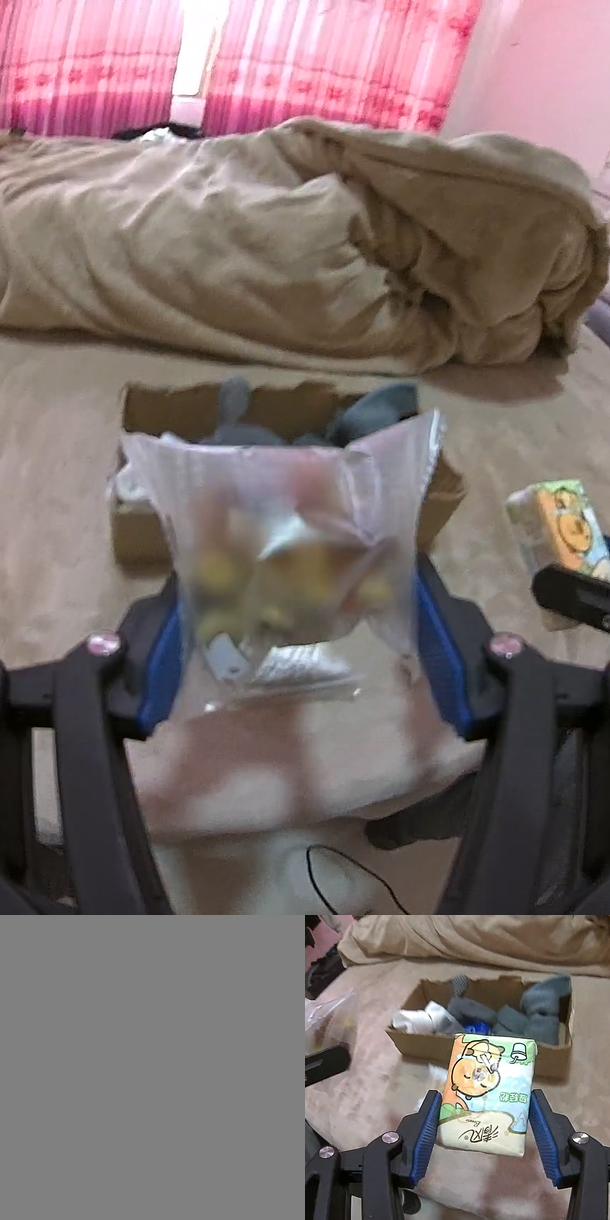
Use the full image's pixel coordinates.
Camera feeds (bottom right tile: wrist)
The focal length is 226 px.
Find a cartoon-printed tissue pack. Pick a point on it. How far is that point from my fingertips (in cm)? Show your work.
Where the fingertips would meet: at (486, 1098), depth ≈ 12.9 cm
Cartoon-printed tissue pack: at (488, 1092), depth ≈ 10.7 cm
Ahead = object depth - fingertip depth = 10.7 - 12.9 = -2.2 cm
Right of the fingertips ≈ 0.1 cm
Down from the fingertips ≈ -0.9 cm
Distance = sqrt(ahead^2 + right^2 + down^2) = sqrt((-2.2)^2 + 0.1^2 + (-0.9)^2) = 2.4 cm
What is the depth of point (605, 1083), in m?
0.266
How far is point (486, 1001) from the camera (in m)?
0.371
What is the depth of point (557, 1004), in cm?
30.2
